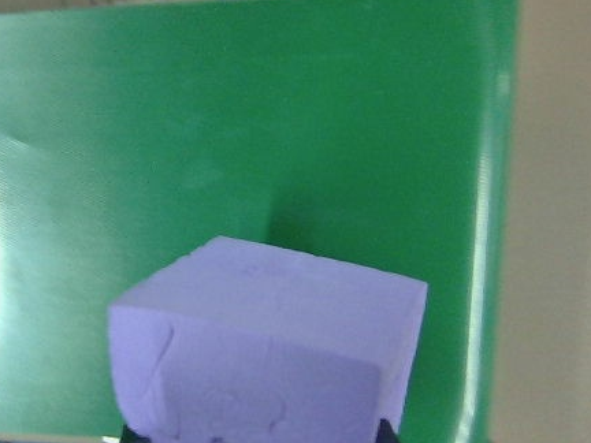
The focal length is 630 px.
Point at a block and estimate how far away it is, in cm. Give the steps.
Pixel: (263, 357)
Endpoints: (112, 376), (375, 432)
Span in the image = √((375 - 112)² + (432 - 376)²) = 269 px
True span ≈ 5.7 cm
Depth = focal length · true span / span in the image = 630 · 5.7 / 269 = 13.3 cm
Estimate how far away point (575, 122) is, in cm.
24.5
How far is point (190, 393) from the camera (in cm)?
13.6
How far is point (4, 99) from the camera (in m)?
0.213
